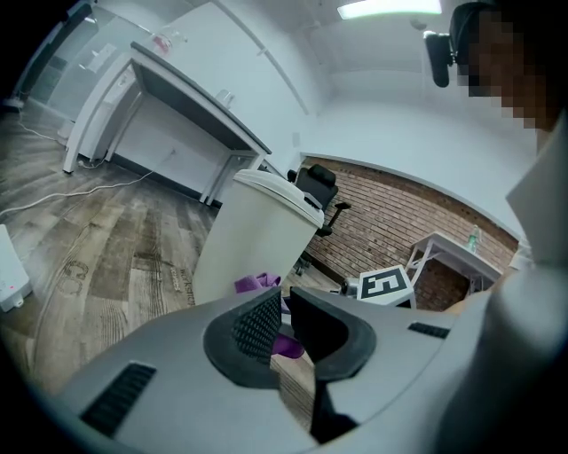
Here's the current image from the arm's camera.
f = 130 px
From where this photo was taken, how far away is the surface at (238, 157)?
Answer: 1488 mm
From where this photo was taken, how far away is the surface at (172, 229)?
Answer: 578 mm
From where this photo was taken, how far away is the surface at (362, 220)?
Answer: 1405 mm
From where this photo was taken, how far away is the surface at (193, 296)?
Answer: 327 mm
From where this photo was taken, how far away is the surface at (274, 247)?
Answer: 265 mm
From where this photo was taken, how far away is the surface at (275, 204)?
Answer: 240 mm
